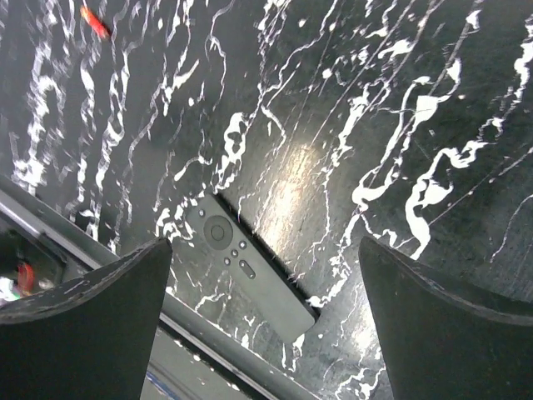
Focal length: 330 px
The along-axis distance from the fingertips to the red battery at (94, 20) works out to 307 mm.
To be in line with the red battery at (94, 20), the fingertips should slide 193 mm left.
